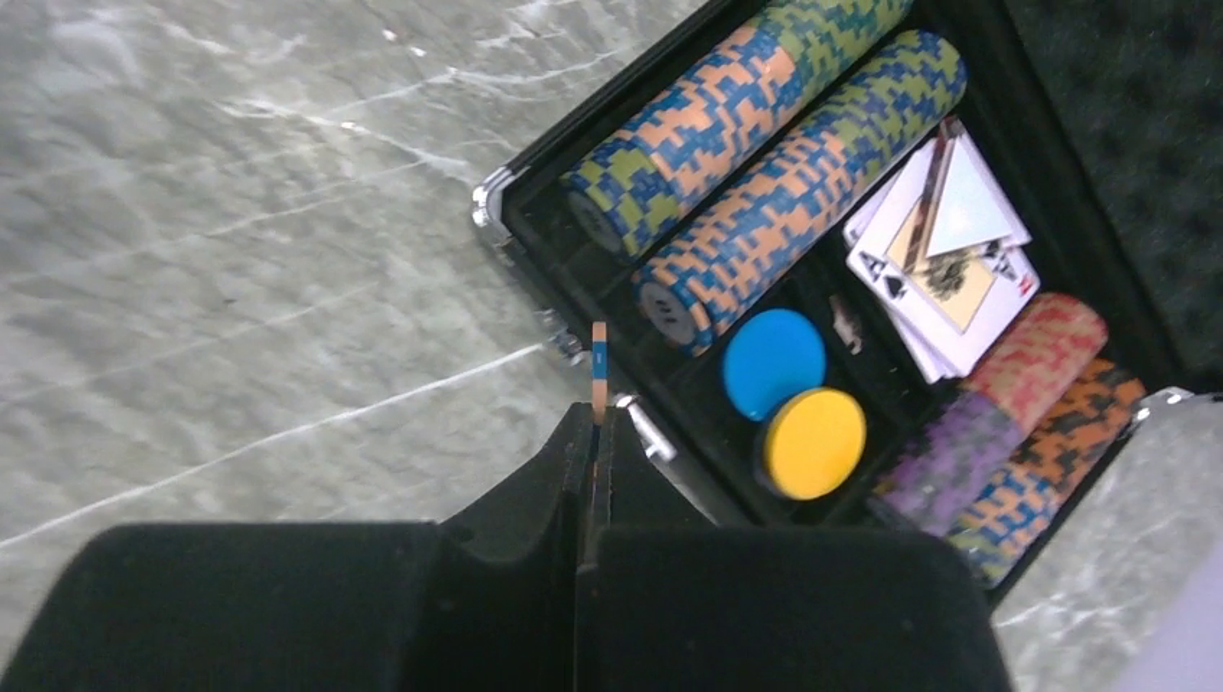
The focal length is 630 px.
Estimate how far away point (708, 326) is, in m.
0.227
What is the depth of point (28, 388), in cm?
19.7
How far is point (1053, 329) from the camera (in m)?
0.289
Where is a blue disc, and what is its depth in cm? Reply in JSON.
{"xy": [775, 361], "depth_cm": 27.2}
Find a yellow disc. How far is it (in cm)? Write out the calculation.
Position in the image: (817, 428)
Opposite edges: (796, 497), (832, 389)
Size in pixels = sqrt((832 - 796)**2 + (497 - 389)**2) = 114 px
Real size ~ 5.0 cm
Distance from the camera = focal length * real size / size in pixels = 630 * 5.0 / 114 = 27.6 cm
